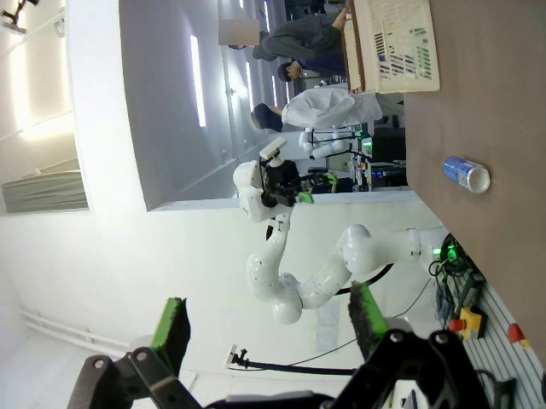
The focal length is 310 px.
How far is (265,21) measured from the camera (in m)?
4.48

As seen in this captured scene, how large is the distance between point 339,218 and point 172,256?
1324 mm

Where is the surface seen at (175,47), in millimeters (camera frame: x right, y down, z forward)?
(-980, -1632, 2663)

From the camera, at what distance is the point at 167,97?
8.441ft

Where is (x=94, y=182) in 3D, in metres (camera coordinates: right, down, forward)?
(-1.489, -0.229, 2.248)

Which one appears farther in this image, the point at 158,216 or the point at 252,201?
the point at 158,216

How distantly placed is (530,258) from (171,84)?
294.1cm

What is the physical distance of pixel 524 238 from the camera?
1.138 ft

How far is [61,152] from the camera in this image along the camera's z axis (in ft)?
9.28

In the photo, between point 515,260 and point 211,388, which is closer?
point 515,260

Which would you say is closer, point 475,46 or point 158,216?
point 475,46

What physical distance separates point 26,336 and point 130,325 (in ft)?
7.41

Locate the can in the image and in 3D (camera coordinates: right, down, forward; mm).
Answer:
[467, 173], at (341, -65, 463)

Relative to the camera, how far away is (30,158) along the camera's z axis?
112.52 inches

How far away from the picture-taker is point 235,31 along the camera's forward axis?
6.418 ft

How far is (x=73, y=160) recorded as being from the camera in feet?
9.07

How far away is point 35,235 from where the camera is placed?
2.63 metres

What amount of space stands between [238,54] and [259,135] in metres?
1.44
